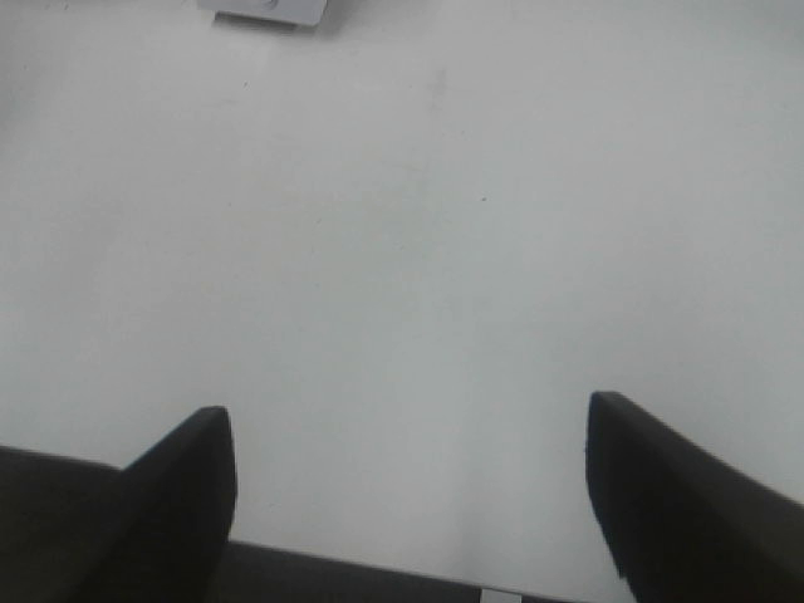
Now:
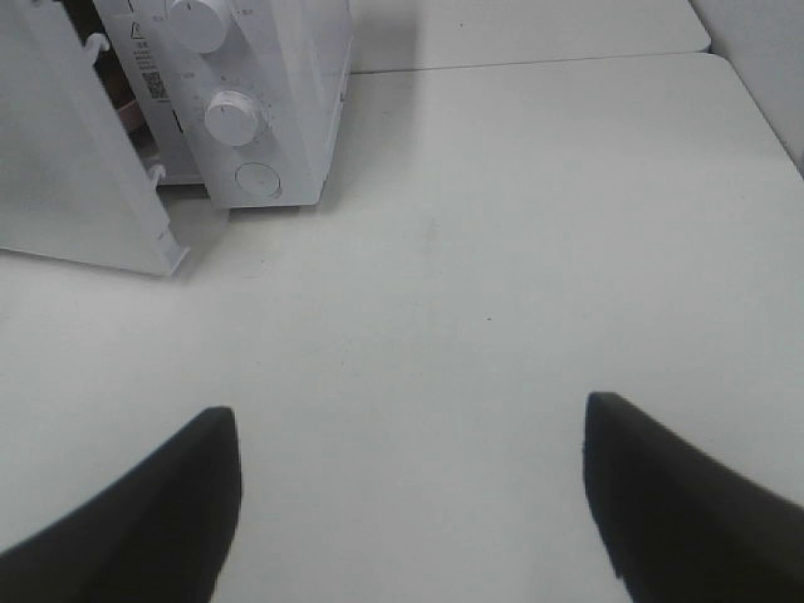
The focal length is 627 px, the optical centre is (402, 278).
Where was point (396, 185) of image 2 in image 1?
[410, 19]
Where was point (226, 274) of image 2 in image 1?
[204, 91]
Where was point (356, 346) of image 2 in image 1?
[338, 201]
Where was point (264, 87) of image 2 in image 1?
out of view
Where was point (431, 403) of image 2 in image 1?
[408, 278]
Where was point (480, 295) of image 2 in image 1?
[481, 168]
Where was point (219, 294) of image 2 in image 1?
[193, 113]
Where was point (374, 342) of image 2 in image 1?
[359, 200]
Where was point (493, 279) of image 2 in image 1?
[498, 152]
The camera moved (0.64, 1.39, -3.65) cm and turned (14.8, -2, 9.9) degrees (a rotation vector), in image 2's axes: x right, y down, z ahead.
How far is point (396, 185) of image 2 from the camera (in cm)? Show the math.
Same point in image 1: (410, 19)
Lens distortion: small
Without the rotation = (410, 19) rotated by (-14.8, 2, -9.9) degrees = (402, 194)
Disparity in y = 194 - 185 = 9 px, too small to triangulate
Depth ≈ 55.0 cm
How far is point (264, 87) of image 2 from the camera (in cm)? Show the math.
Same point in image 1: out of view, so can't triangulate
Depth ≈ 44.4 cm
